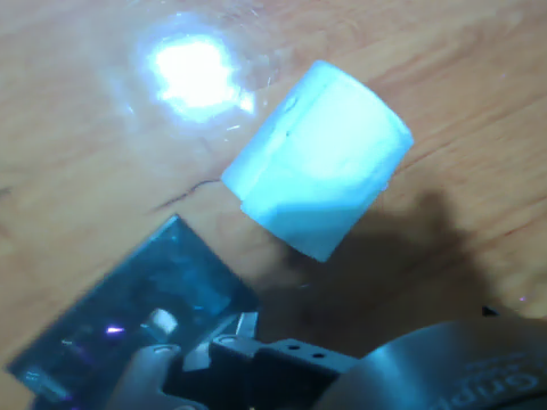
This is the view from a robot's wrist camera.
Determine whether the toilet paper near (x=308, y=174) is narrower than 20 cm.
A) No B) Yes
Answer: B
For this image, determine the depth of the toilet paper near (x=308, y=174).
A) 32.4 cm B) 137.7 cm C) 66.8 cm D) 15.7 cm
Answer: A
